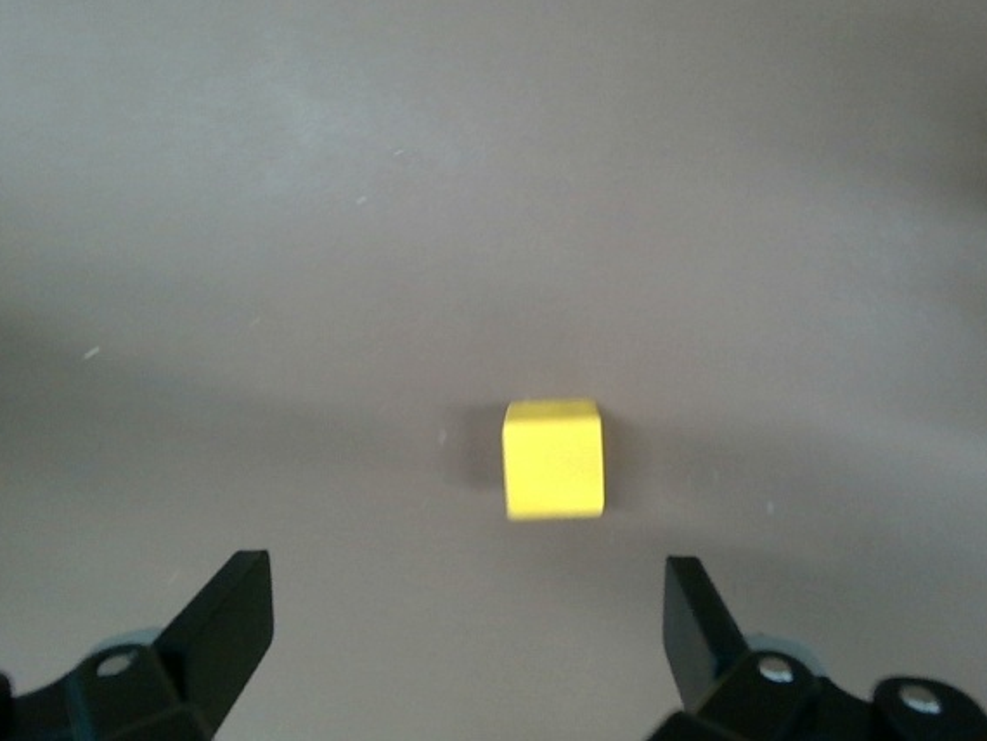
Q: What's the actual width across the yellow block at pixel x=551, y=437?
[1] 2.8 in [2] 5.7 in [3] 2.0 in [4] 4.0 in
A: [3] 2.0 in
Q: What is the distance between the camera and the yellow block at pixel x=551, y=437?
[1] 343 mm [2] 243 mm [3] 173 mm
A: [1] 343 mm
